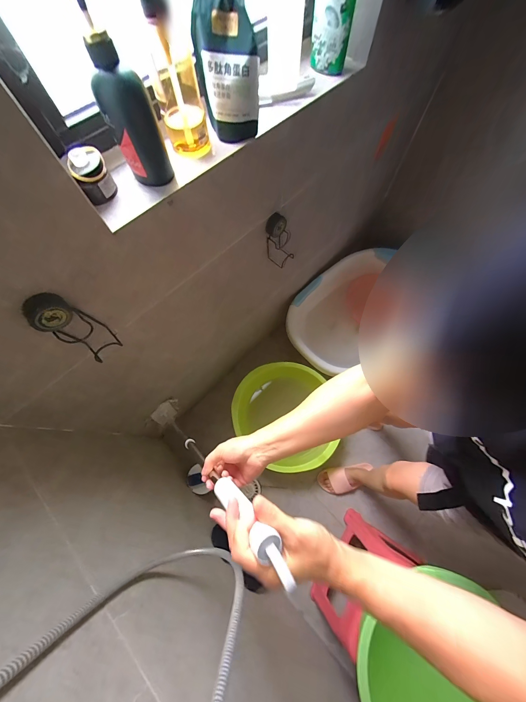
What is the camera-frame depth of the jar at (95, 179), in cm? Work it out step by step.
Opposite edges: (75, 146), (104, 204)
Actual size parallel to the image plane: about 10.4 cm
Apparent size = sqrt((104 - 75)^2 + (204 - 146)^2) = 65 px
Focal length: about 250 px
Distance = focal length * actual size / apparent size = 250 * 10.4 / 65 = 40.0 cm
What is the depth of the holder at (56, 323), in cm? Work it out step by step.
Opposite edges: (26, 298), (107, 348)
Actual size parallel to the image plane: about 17.5 cm
Apparent size = sqrt((107 - 26)^2 + (348 - 298)^2) = 95 px
Distance = focal length * actual size / apparent size = 250 * 17.5 / 95 = 46.1 cm
